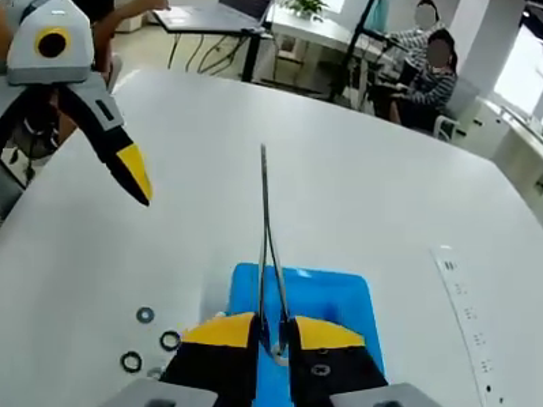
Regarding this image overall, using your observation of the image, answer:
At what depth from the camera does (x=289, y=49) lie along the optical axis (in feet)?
10.782

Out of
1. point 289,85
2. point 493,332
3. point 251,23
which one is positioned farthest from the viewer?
point 289,85

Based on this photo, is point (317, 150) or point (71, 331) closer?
point (71, 331)

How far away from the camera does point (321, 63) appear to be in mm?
2479

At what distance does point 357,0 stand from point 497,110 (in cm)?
249.7

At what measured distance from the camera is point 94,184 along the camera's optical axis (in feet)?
1.008

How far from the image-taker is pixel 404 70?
196.5 centimetres

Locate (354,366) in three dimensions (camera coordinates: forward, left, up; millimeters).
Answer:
(73, -24, -49)

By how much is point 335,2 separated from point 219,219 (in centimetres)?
425.2

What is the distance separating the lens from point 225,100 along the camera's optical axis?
1.812 feet

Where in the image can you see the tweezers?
[264, 229]

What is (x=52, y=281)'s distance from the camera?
0.207 m

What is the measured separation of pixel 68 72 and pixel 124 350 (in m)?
0.229

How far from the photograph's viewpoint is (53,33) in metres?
0.130

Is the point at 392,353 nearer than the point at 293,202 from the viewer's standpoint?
Yes

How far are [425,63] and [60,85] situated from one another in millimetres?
2311

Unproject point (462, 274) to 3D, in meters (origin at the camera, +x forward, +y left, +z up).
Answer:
(0.358, -0.288, -0.112)

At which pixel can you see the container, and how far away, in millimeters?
(319,296), 259 millimeters

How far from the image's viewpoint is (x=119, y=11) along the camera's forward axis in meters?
0.689
